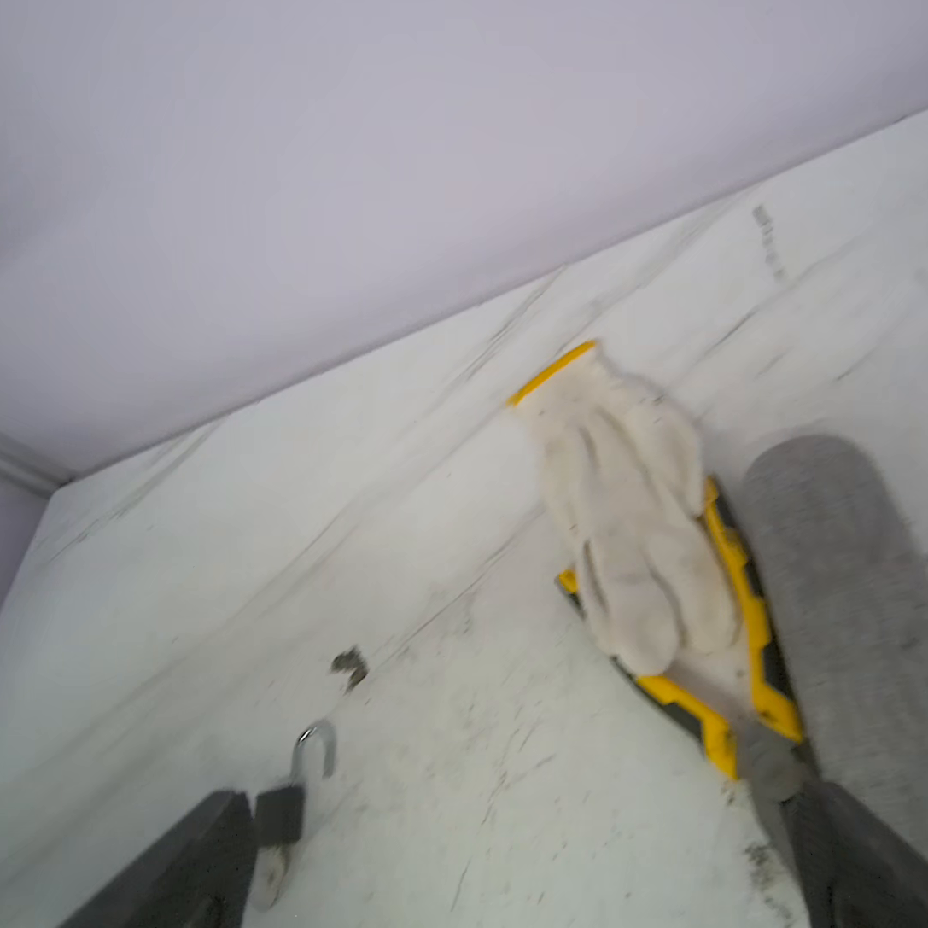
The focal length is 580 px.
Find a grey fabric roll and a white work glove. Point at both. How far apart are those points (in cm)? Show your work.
Grey fabric roll: at (905, 738), depth ~ 19.8 cm
White work glove: at (621, 464), depth ~ 32.9 cm
Difference across the image ~ 11.9 cm
Depth difference = 32.9 - 19.8 = 13.1 cm
Total distance = sqrt(difference across the image**2 + depth difference**2) = sqrt(11.9**2 + 13.1**2) = 17.7 cm
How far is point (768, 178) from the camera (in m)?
0.410
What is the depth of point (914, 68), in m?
0.359
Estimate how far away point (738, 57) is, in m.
0.356
